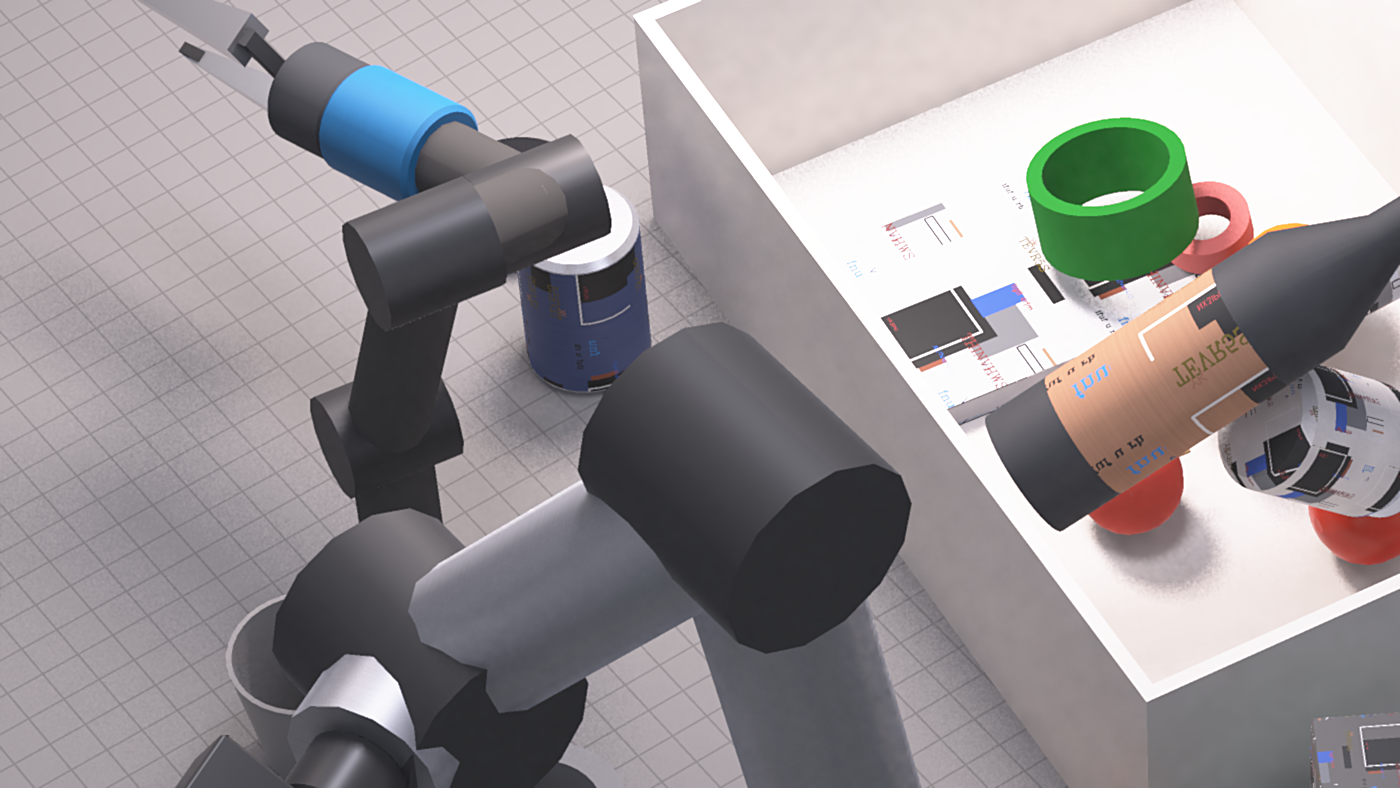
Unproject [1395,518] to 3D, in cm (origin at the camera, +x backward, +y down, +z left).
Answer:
(-370.2, 7.0, -39.1)

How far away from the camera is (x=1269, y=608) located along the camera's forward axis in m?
3.730

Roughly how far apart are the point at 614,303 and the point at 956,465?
29.7 centimetres

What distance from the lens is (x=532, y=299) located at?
383.1 centimetres

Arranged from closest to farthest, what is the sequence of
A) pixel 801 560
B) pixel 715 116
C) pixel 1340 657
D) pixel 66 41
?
pixel 801 560 → pixel 1340 657 → pixel 715 116 → pixel 66 41

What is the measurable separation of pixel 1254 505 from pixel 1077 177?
0.241 metres

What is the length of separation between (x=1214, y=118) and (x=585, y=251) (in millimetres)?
431

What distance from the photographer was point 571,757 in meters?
3.631

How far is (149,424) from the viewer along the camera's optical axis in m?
3.883

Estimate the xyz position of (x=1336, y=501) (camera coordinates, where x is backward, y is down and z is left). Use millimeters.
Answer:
(-3635, 59, -351)

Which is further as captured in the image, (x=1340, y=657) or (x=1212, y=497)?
(x=1212, y=497)

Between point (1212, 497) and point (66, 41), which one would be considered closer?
point (1212, 497)

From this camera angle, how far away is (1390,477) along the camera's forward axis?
363.5 centimetres

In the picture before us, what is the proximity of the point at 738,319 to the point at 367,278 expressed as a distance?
0.532 metres

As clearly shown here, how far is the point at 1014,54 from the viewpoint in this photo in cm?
401.6

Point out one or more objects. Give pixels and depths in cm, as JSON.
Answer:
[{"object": "jar", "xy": [1321, 444], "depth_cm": 359.6}]

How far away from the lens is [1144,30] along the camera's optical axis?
404.7 cm

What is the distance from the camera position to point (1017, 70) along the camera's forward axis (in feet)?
13.213
